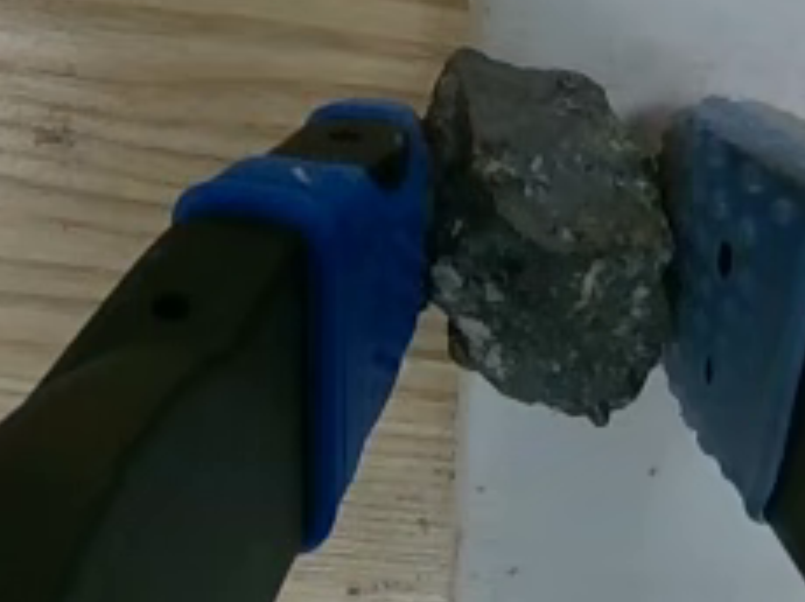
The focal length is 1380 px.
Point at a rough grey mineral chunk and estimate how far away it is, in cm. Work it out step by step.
Pixel: (547, 232)
Opposite edges: (430, 238), (668, 233)
Apparent span = √((668 - 430)² + (238 - 233)²) = 238 px
Physical span ≈ 2.3 cm
Distance = focal length · physical span / apparent span = 1380 · 2.3 / 238 = 13.3 cm
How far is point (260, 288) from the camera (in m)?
0.104
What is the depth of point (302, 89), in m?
0.134
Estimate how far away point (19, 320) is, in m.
0.149
